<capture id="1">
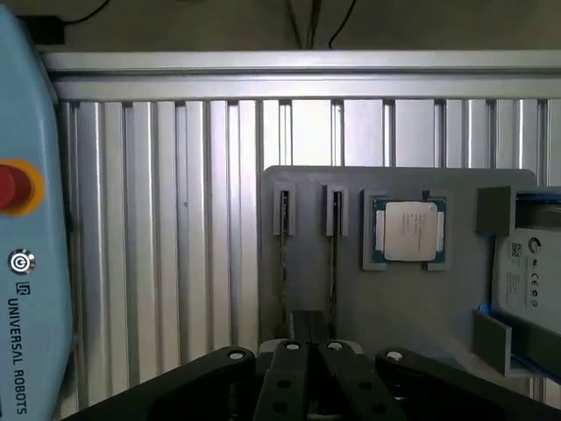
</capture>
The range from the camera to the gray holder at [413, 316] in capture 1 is 258 mm.
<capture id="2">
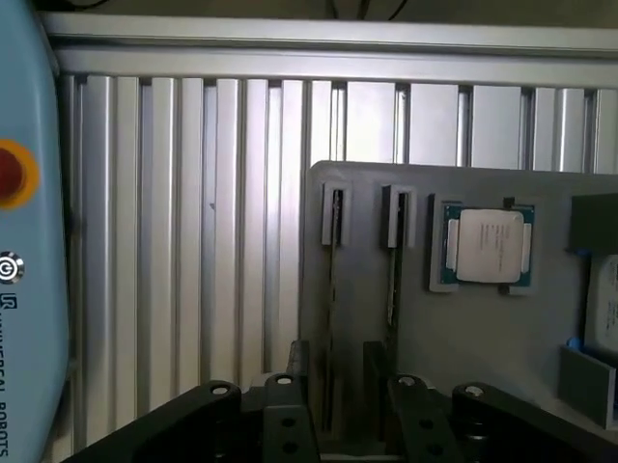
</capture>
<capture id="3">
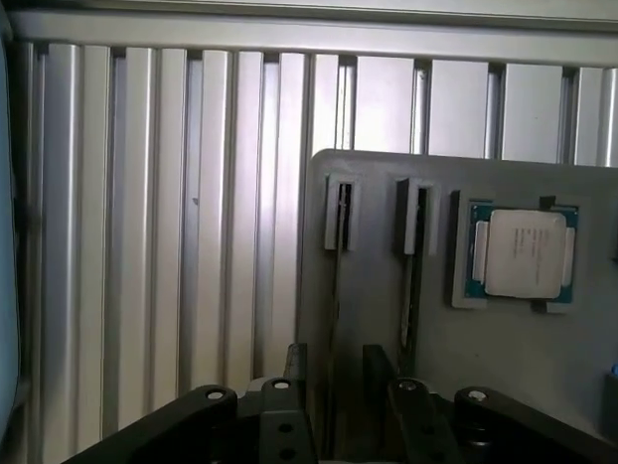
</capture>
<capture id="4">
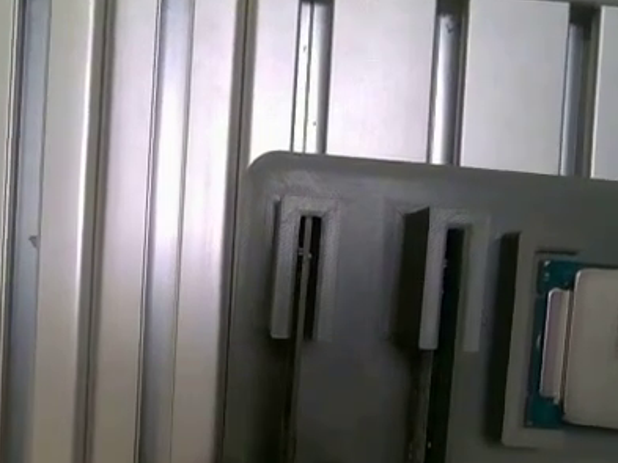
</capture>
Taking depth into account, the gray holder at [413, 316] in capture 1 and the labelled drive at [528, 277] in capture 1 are 80 mm apart.
